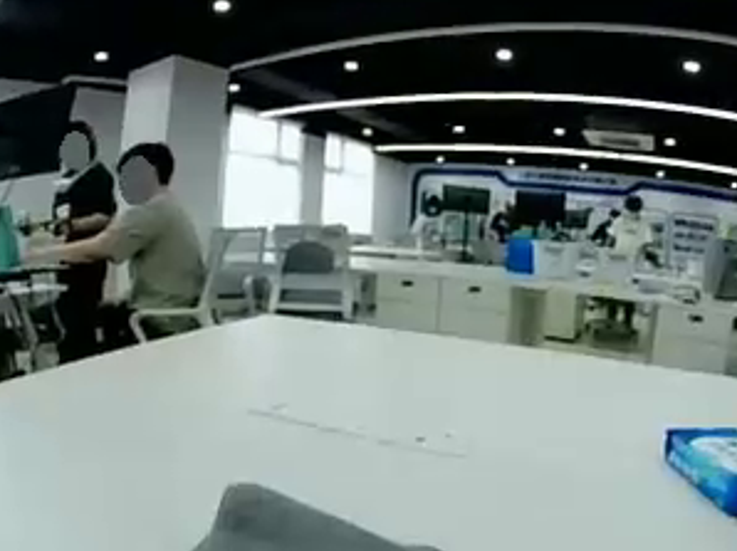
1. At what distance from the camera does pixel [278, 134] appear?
5.275 metres
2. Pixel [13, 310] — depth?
1.759 metres
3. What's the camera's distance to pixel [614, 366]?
0.936 metres
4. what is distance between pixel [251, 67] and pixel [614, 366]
4.167 metres
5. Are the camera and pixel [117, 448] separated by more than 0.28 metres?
Yes
